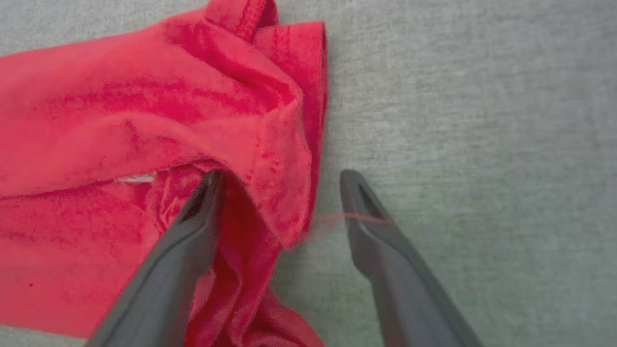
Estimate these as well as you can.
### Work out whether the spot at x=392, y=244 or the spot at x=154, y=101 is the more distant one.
I think the spot at x=154, y=101.

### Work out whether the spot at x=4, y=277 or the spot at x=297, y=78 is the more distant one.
I think the spot at x=4, y=277.

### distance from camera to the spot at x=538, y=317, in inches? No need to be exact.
That's 4in.

